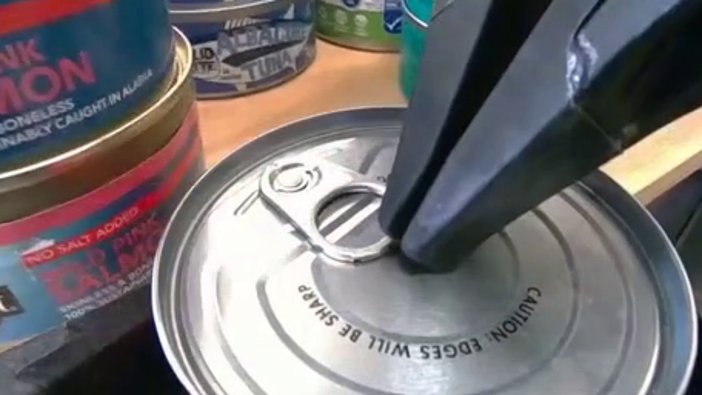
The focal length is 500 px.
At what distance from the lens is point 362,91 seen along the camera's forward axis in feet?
0.619

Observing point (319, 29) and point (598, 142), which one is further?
point (319, 29)

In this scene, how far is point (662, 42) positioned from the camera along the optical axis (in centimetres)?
6.3

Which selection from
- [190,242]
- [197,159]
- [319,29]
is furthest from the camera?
[319,29]

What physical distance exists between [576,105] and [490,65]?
0.020 meters

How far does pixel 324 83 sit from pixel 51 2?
0.123 metres

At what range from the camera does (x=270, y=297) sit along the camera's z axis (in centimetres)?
8.5

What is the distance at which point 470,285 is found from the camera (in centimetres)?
8.7

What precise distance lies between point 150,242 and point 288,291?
0.135 feet

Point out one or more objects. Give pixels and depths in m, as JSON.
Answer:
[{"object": "silver pull-tab lid", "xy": [419, 317], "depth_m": 0.082}]

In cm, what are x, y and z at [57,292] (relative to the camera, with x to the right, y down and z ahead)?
(-5.8, 1.9, 9.9)

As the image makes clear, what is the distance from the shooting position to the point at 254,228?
9.4 cm

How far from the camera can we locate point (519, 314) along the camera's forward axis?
0.082 metres

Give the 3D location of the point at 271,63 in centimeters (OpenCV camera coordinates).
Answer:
(-2.9, -4.9, 18.4)

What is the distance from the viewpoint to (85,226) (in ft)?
0.312

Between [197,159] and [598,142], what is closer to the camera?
[598,142]

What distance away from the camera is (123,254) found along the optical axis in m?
0.105
